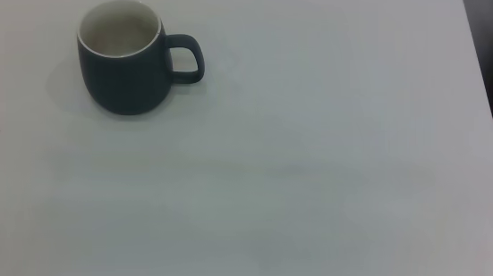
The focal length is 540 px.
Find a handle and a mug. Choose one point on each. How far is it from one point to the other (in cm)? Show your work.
Handle: at (180, 40), depth ≈ 54.4 cm
Mug: at (123, 43), depth ≈ 57.4 cm
Offset in the image plane ≈ 6.1 cm
Depth offset = 57.4 - 54.4 = 3.0 cm
Distance = sqrt(offset in the image plane^2 + depth offset^2) = sqrt(6.1^2 + 3.0^2) = 6.8 cm
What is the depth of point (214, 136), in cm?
56.6
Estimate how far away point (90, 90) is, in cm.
57.2
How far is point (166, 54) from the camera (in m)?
0.548
